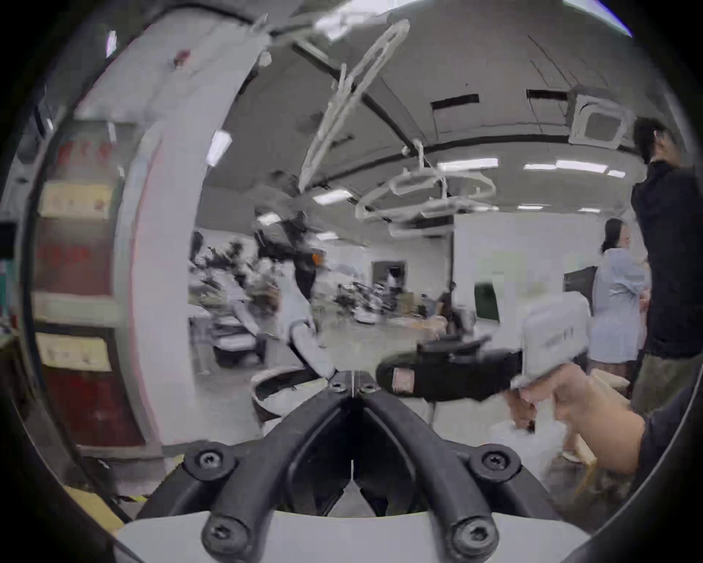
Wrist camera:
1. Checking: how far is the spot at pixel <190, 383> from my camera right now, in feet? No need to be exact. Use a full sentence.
The distance between the lens and the spot at pixel <190, 383> is 3 feet.
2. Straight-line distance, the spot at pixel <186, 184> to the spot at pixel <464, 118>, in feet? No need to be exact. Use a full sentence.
In the real scene, the spot at pixel <186, 184> and the spot at pixel <464, 118> are separated by 13 feet, point to point.
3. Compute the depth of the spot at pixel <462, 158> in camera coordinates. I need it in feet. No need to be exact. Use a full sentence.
Relative to the camera, the spot at pixel <462, 158> sits at a depth of 10 feet.
